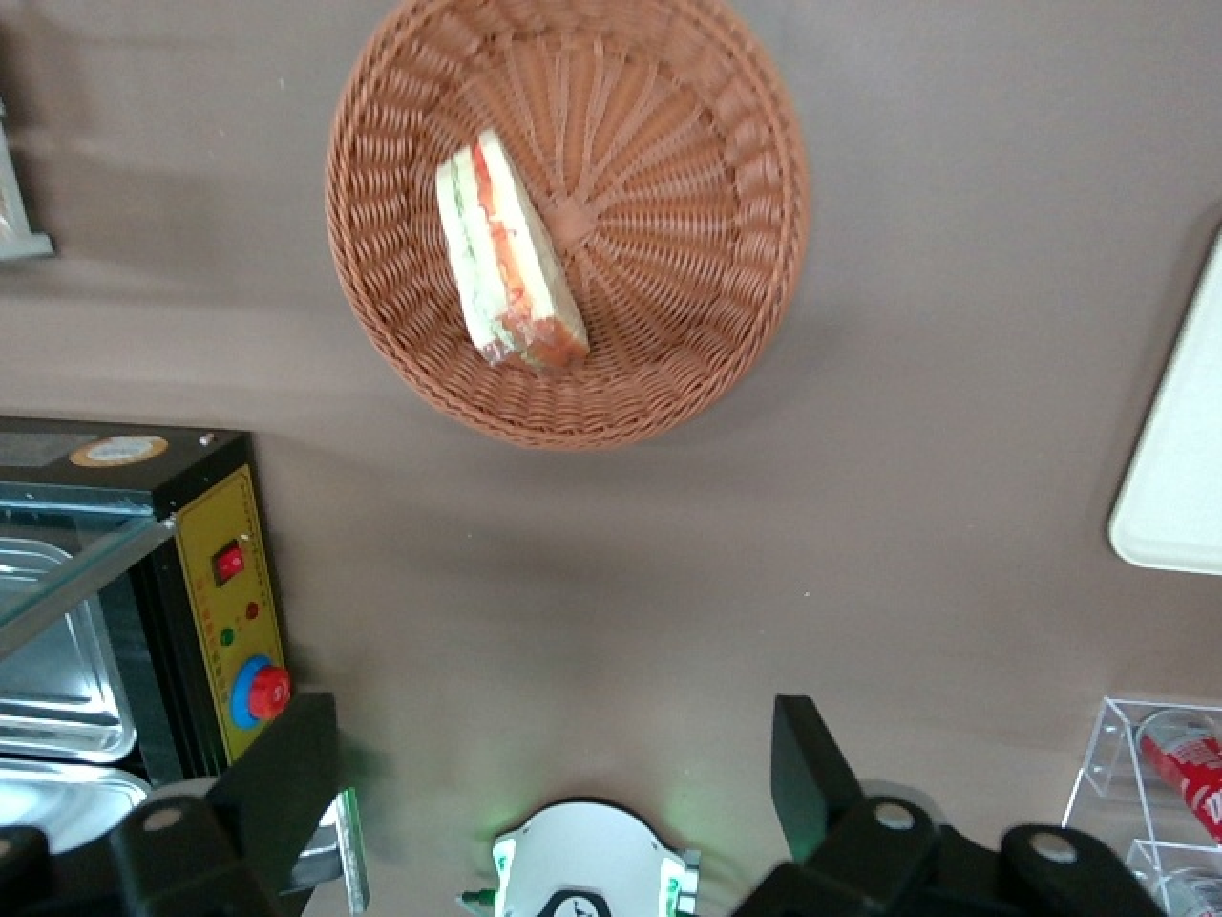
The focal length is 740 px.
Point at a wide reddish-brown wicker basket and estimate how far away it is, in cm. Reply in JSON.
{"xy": [669, 323], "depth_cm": 50.8}
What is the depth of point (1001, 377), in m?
0.511
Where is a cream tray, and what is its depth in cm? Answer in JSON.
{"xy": [1184, 459], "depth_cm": 51.6}
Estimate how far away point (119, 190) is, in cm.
52.4
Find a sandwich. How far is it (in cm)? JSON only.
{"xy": [506, 258], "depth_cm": 41.4}
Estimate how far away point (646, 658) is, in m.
0.630
